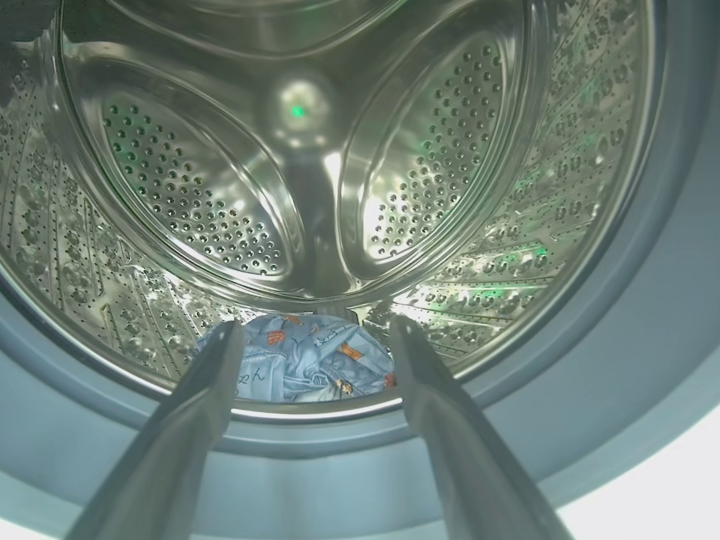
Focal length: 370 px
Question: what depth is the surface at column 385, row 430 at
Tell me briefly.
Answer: The distance from the camera to the surface at column 385, row 430 is 8.4 inches.

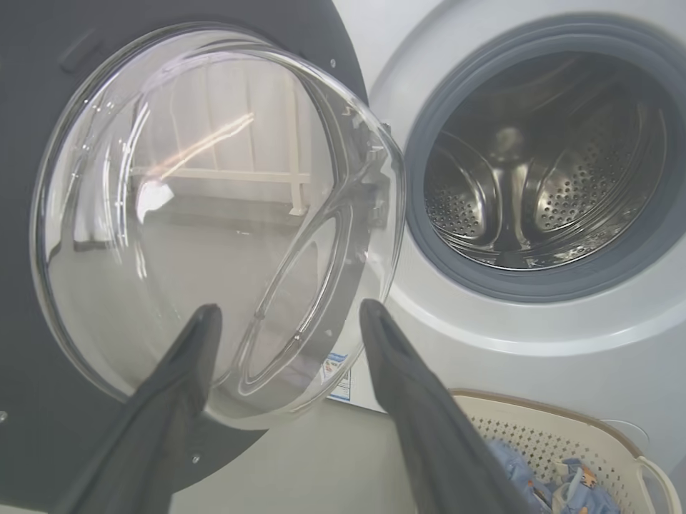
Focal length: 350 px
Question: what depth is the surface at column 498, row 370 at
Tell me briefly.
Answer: The distance from the camera to the surface at column 498, row 370 is 21.4 inches.

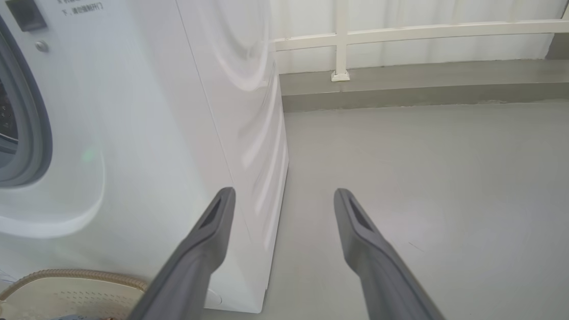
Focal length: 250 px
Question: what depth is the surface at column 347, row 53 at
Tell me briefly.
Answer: The distance from the camera to the surface at column 347, row 53 is 40.3 inches.

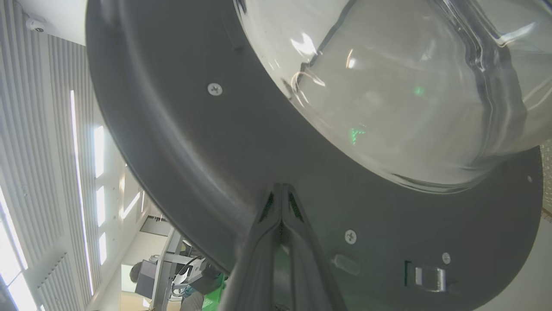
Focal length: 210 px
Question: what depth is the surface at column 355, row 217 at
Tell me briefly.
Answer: The distance from the camera to the surface at column 355, row 217 is 5.2 inches.

